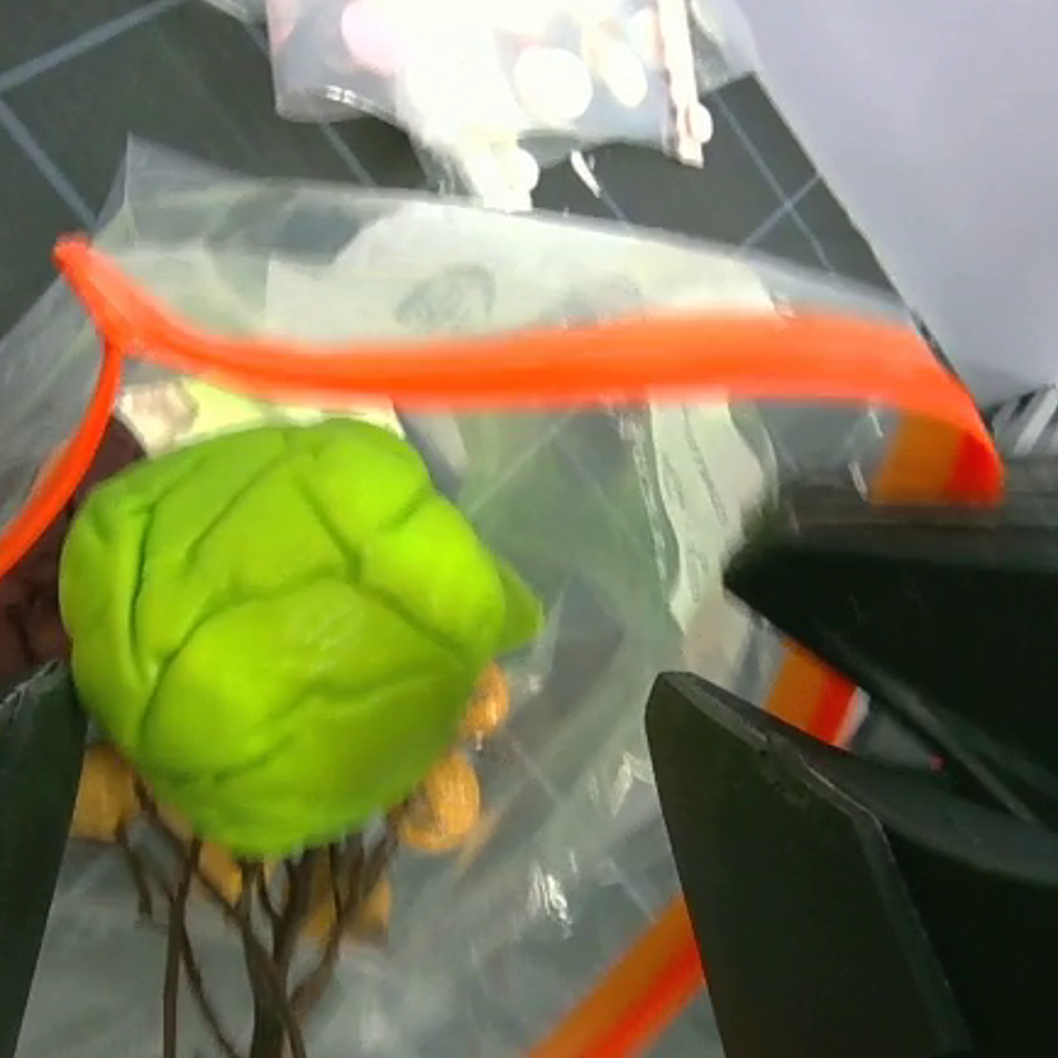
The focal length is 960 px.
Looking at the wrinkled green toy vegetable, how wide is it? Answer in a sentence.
A grasp on the wrinkled green toy vegetable requires a jaw opening of about 5.8 centimetres.

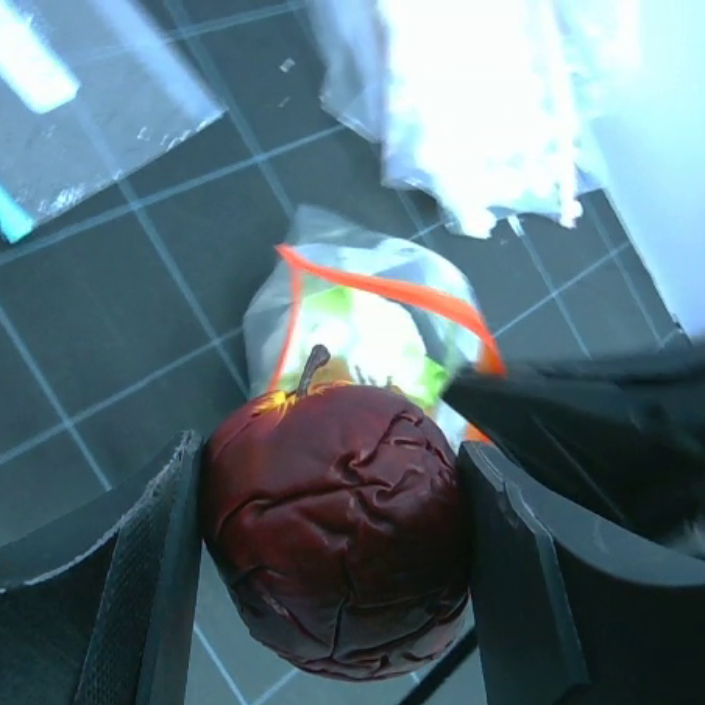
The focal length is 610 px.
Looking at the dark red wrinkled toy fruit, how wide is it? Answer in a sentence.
A grasp on the dark red wrinkled toy fruit requires a jaw opening of about 5.4 centimetres.

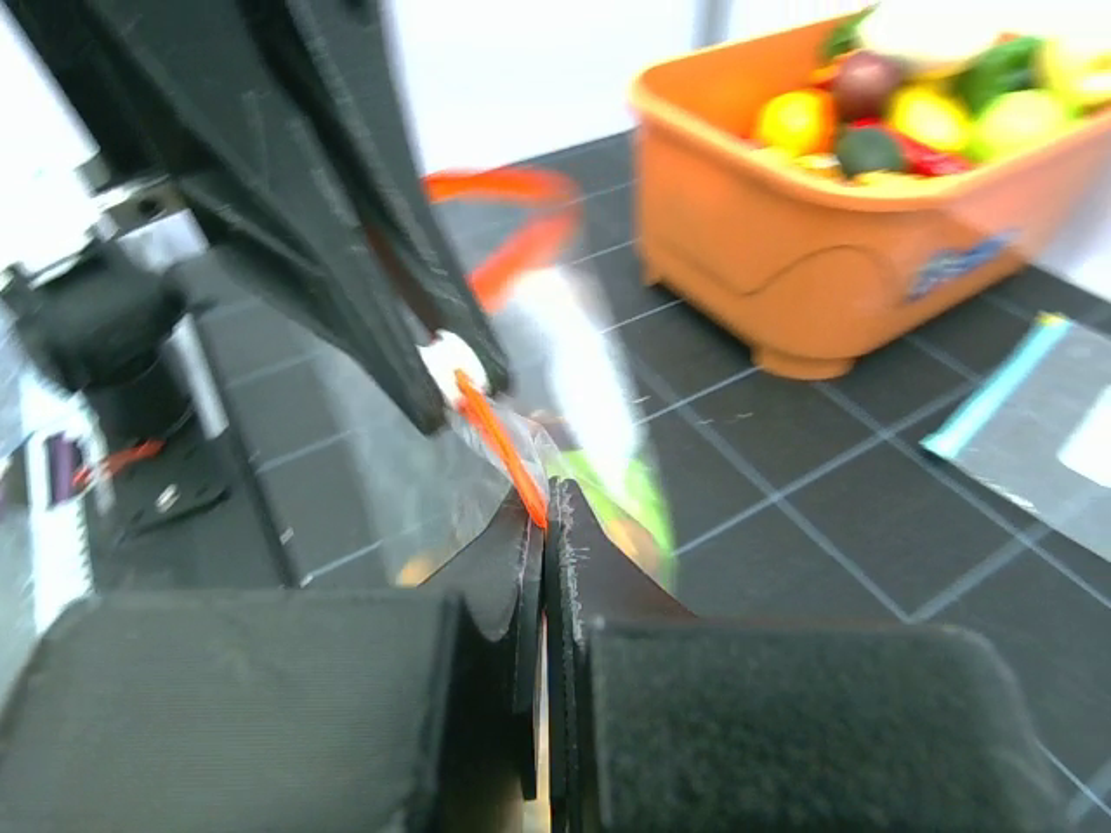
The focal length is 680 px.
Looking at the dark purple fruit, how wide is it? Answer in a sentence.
A grasp on the dark purple fruit requires a jaw opening of about 4.7 centimetres.

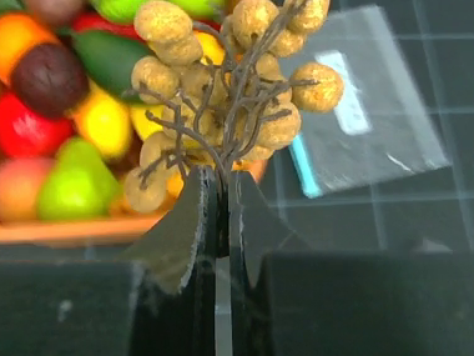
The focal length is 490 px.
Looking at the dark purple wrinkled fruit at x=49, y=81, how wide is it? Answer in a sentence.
A grasp on the dark purple wrinkled fruit at x=49, y=81 requires a jaw opening of about 6.0 centimetres.

